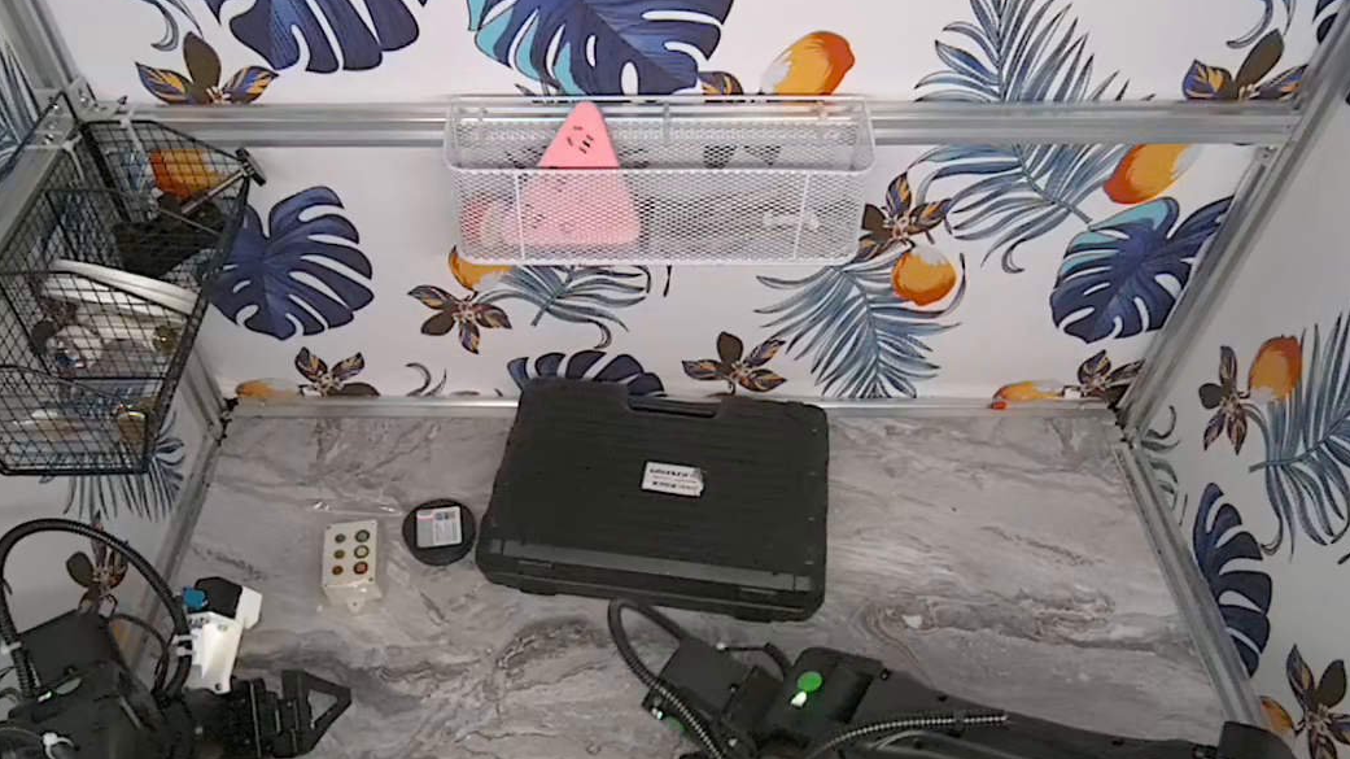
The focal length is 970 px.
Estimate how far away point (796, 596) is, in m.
0.995
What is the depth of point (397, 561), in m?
1.095
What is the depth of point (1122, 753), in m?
0.494
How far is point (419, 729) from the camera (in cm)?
96.1
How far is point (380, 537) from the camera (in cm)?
107.7
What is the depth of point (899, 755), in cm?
53.9
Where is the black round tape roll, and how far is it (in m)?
(438, 533), 1.090 m
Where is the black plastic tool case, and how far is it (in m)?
(585, 476), 1.069 m
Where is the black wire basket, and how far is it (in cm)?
(61, 343), 84.7 cm
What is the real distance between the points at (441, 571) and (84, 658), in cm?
43.4
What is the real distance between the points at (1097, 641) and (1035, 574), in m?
0.101
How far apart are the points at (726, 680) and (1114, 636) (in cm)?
59.6
